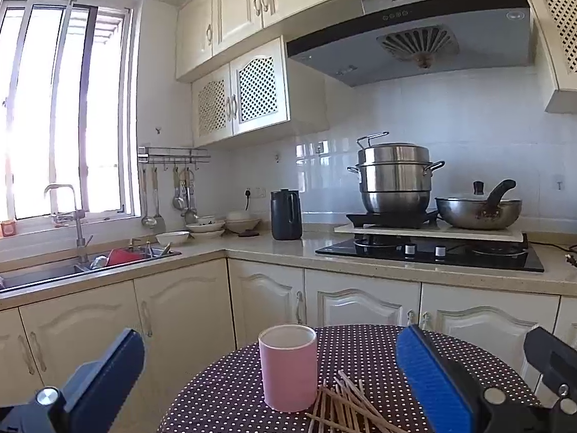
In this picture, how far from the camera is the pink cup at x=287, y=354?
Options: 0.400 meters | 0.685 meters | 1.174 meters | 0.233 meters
0.400 meters
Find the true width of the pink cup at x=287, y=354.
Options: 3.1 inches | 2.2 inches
3.1 inches
